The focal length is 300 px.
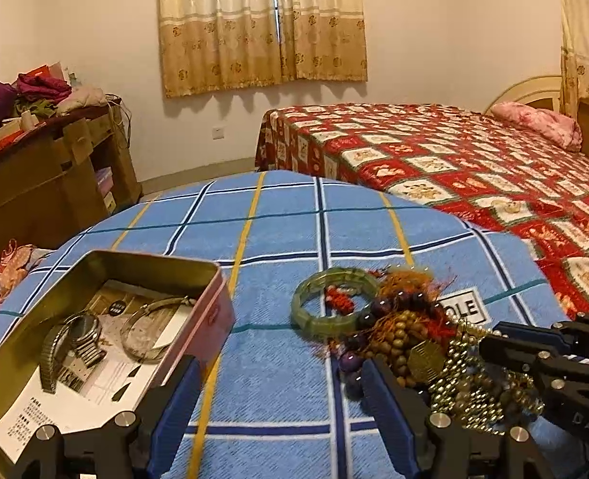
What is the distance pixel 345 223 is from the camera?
302 millimetres

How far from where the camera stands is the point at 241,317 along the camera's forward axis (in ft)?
0.693

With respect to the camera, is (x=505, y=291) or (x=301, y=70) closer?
(x=505, y=291)

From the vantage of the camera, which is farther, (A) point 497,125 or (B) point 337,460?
(A) point 497,125

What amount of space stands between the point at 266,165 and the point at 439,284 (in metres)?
1.310

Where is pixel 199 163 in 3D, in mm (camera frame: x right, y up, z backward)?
(-712, 596, -2123)

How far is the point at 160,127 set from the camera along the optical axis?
6.157 feet

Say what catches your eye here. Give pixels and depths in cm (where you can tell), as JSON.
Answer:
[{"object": "open tin", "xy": [96, 265], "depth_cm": 22.8}, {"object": "watch", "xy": [74, 349], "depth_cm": 17.6}, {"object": "green bangle", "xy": [328, 301]}, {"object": "blue checked cloth", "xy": [278, 433], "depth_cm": 13.4}]

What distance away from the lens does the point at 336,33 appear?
5.875 ft

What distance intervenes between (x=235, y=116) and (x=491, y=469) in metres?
2.256

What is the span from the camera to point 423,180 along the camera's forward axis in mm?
448

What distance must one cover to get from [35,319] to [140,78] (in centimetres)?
207.8

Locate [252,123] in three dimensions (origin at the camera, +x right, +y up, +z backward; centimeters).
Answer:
(-30.6, 87.9, -208.8)

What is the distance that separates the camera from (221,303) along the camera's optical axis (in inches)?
7.26

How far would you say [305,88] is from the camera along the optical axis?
6.716 feet

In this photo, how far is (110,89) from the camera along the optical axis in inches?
62.18

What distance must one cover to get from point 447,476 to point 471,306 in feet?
0.604

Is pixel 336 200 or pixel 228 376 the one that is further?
pixel 336 200
